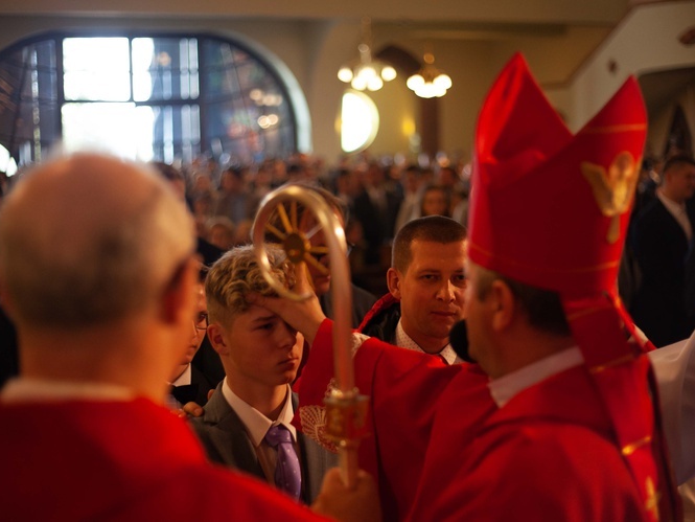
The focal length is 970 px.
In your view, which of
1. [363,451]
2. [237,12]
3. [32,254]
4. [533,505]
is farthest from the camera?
[237,12]

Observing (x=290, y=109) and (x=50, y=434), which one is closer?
(x=50, y=434)

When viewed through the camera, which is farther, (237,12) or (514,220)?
(237,12)

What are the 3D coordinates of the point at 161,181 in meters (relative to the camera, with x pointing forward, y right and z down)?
(1.23, -0.24, -0.10)

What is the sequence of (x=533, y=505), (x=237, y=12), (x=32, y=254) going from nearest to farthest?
1. (x=32, y=254)
2. (x=533, y=505)
3. (x=237, y=12)

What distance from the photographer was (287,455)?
7.90 feet

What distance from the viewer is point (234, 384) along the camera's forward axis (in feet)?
7.99

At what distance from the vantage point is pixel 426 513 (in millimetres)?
1803

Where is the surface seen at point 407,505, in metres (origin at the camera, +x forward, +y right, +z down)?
(2.15, 0.13, 0.55)

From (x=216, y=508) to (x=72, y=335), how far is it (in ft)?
0.89

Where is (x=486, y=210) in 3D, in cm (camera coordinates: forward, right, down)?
(175, 25, -9)

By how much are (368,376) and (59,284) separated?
119 cm

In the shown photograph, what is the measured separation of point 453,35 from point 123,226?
1821 cm

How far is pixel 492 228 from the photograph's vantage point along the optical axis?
1741 millimetres

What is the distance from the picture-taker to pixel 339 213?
3.85 meters

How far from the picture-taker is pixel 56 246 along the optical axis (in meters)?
1.11

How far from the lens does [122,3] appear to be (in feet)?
51.2

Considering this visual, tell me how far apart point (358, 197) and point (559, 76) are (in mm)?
9981

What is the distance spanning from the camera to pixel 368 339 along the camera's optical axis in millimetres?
2287

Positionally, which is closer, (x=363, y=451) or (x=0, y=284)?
(x=0, y=284)

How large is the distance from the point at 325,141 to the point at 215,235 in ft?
36.6

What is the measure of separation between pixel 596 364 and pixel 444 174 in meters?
9.16

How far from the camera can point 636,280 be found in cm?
664
